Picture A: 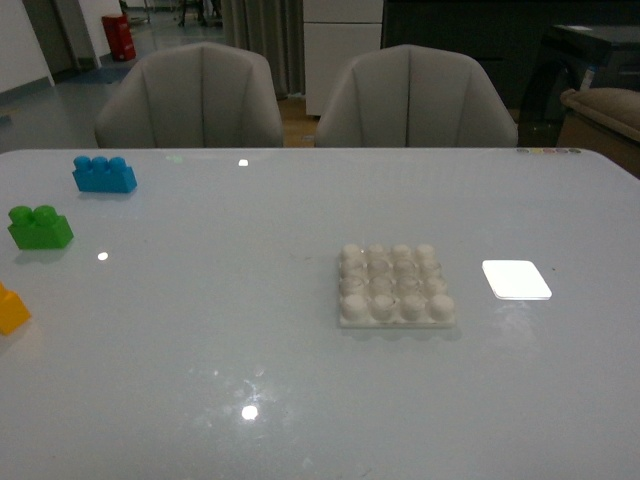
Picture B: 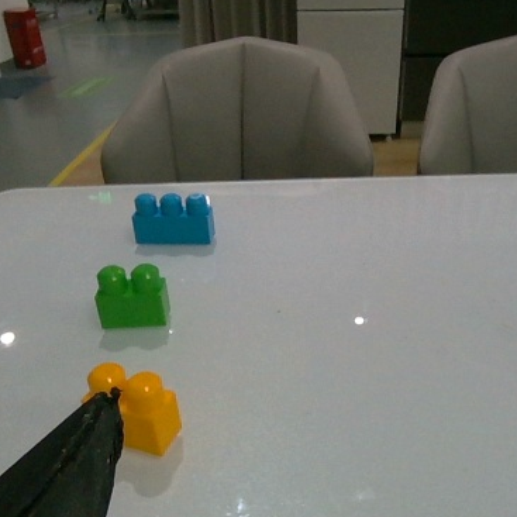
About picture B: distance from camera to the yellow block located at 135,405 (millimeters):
399
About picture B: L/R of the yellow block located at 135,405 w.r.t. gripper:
left
